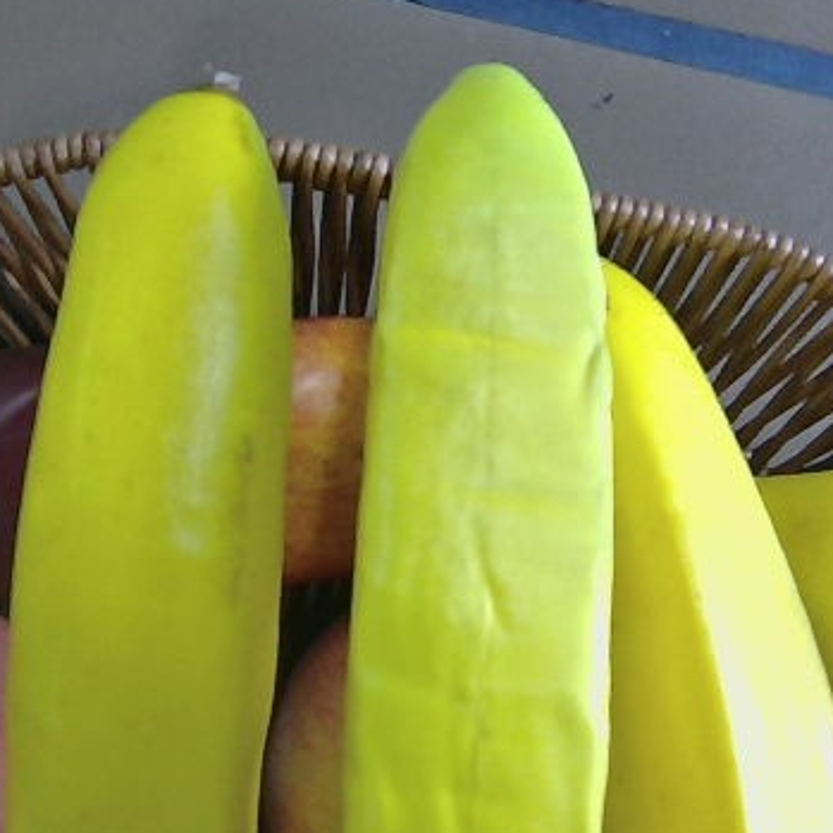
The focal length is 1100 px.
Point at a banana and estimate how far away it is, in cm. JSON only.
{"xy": [144, 605], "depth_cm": 15.6}
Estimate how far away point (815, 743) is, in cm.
17.0
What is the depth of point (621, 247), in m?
0.220
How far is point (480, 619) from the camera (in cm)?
12.2
